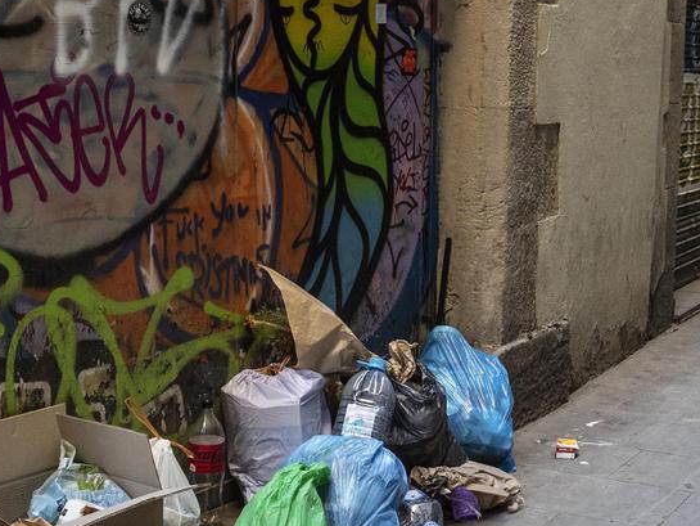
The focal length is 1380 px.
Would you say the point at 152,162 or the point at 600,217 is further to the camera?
the point at 600,217

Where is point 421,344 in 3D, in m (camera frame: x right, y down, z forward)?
(0.32, 0.36, 6.05)

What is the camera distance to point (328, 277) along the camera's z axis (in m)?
5.39

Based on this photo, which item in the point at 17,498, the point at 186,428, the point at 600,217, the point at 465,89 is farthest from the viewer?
the point at 600,217

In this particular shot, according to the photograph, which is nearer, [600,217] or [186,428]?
[186,428]

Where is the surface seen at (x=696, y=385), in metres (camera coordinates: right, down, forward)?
(1.78, 0.63, 7.01)

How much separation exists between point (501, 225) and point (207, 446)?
6.40 feet

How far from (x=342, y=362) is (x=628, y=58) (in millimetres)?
3094

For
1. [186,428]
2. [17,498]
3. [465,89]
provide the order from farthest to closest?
[465,89] > [186,428] > [17,498]

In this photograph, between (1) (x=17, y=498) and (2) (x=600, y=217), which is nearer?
(1) (x=17, y=498)

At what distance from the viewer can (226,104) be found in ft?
15.7

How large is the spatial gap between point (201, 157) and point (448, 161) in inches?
67.4

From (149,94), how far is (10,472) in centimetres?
126

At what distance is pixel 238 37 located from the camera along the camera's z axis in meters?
4.80

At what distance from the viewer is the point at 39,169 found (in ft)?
13.3

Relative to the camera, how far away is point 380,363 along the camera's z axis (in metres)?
5.05

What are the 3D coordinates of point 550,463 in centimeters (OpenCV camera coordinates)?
(83, 83, 570)

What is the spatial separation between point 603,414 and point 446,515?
1745mm

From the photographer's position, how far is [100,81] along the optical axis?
4.24 m

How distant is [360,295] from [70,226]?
5.55 feet

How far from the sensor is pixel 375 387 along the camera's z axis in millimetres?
4895

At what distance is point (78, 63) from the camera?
4.16 metres

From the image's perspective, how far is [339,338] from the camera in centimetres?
505
